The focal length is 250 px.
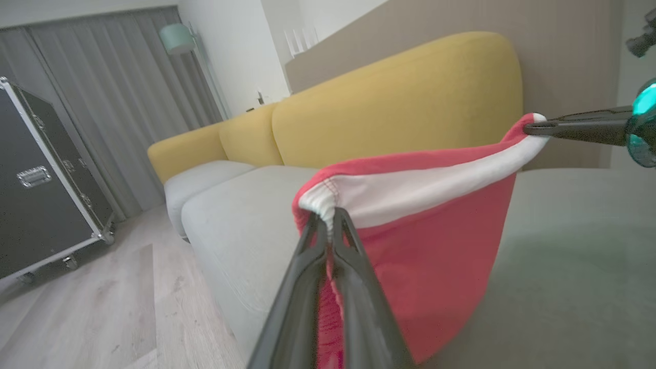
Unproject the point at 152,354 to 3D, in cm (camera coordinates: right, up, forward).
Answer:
(-59.4, -53.8, 81.9)

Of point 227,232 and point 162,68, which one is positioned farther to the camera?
point 162,68

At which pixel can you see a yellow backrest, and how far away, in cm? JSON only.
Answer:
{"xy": [400, 102], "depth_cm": 70.0}

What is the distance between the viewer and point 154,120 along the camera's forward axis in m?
2.762

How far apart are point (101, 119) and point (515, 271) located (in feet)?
11.435

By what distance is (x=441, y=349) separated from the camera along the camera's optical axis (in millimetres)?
229

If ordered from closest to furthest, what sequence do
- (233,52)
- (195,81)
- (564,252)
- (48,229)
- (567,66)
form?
(564,252) < (567,66) < (48,229) < (233,52) < (195,81)

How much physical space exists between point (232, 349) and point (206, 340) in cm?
12.2

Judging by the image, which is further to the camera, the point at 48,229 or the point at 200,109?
the point at 200,109

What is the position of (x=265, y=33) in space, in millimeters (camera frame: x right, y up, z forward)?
(-408, 1056, 1599)

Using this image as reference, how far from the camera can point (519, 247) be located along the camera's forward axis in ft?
1.048

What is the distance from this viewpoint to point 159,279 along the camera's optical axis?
1270 mm

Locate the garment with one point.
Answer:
(430, 245)

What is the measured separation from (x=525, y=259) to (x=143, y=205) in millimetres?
3412

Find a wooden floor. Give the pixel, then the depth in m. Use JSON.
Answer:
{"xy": [102, 308], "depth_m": 1.160}

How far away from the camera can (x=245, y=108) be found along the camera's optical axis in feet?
7.991

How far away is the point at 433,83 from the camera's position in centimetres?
61.0

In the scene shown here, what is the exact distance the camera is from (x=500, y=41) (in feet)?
2.066

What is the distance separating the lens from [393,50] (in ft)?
3.260

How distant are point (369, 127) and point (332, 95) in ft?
0.746
